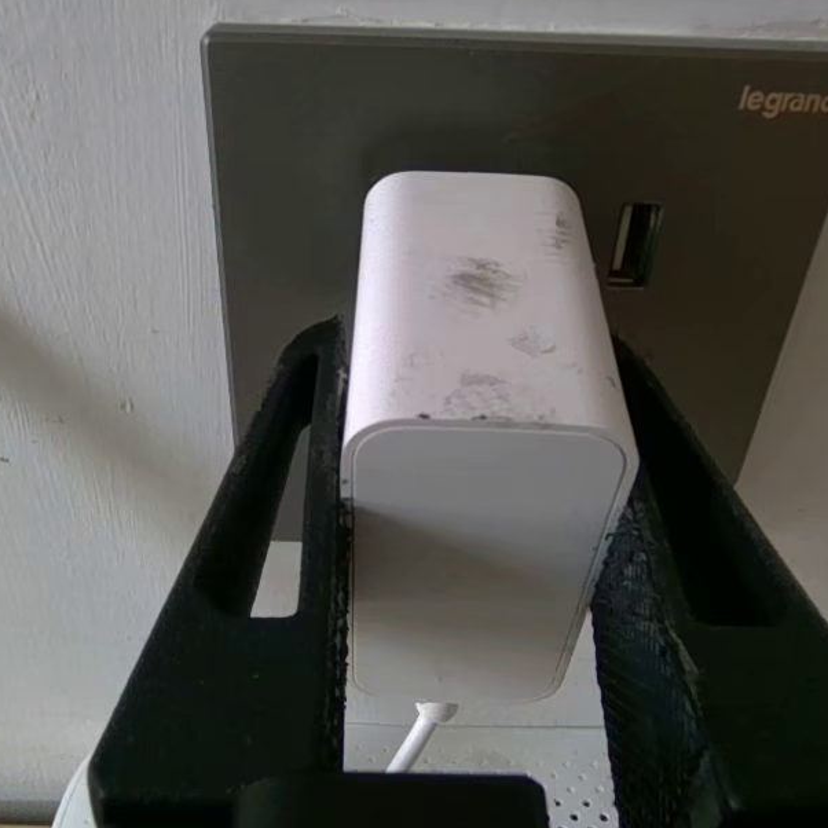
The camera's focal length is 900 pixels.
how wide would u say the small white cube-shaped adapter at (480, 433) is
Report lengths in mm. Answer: Looks like 30 millimeters.
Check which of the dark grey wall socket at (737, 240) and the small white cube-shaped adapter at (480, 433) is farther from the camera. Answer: Farther: the dark grey wall socket
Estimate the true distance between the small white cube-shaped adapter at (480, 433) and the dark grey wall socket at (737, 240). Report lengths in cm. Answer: roughly 6.3 centimeters
